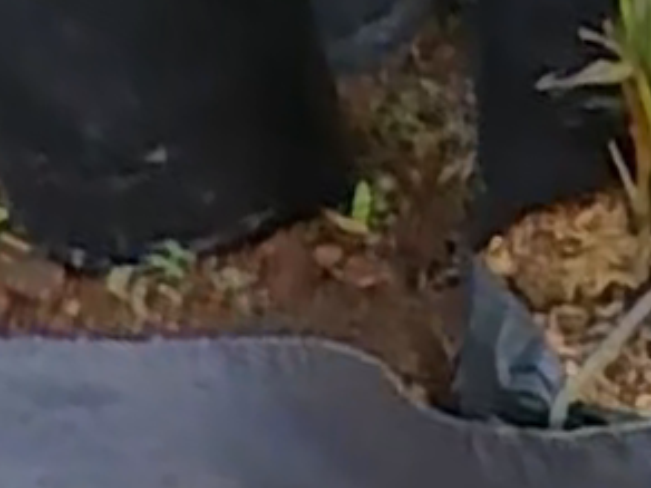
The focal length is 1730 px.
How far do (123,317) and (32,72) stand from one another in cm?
13.7

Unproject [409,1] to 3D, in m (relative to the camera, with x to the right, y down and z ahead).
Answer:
(0.067, -0.195, 1.383)

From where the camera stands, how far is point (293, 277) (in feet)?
3.083

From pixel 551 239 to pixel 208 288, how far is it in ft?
1.232

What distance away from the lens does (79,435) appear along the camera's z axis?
83.5 cm

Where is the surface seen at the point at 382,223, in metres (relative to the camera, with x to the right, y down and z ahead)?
(0.032, -0.011, 0.983)

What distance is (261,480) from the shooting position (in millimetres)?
777

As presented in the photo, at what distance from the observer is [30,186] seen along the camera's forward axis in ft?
3.310

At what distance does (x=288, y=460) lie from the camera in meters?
0.775

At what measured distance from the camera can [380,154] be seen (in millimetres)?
1128

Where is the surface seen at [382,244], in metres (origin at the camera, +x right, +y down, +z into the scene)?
(0.031, 0.000, 0.944)

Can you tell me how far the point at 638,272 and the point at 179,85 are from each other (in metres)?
0.413

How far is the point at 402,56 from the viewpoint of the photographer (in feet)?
4.420

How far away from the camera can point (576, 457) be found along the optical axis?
519 millimetres

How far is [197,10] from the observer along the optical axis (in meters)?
0.957

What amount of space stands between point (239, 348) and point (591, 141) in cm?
19.4

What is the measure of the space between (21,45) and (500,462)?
0.448 metres
